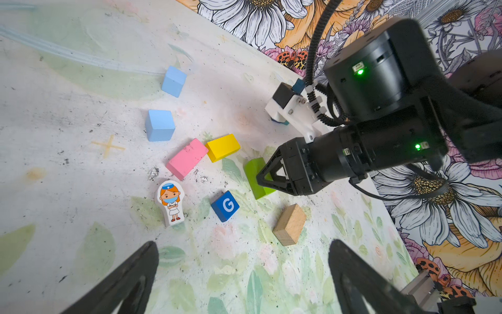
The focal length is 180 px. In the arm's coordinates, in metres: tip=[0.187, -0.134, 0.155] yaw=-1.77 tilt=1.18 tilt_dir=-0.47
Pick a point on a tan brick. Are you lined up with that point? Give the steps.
Tan brick: at (289, 225)
Going straight down, the gripper lands at: (169, 272)
Gap right in the picture: about 0.164 m
Gap up in the picture: about 0.063 m
Picture right, in the arm's axes = (cos(yaw), sin(yaw)) = (cos(-1.77), sin(-1.77)) = (-0.198, -0.980)
Picture up, in the arm's axes = (-sin(yaw), cos(yaw)) = (0.980, -0.198)
Move = gap right * picture right + gap up * picture up = 0.164 * (-0.198, -0.980) + 0.063 * (0.980, -0.198) = (0.029, -0.173) m
Target = tip + move = (0.187, -0.134) + (0.029, -0.173) = (0.216, -0.307) m
Distance to move = sqrt(0.029^2 + (-0.173)^2) = 0.175 m
Lined up (within 0.02 m)? 0.175 >= 0.02, so no
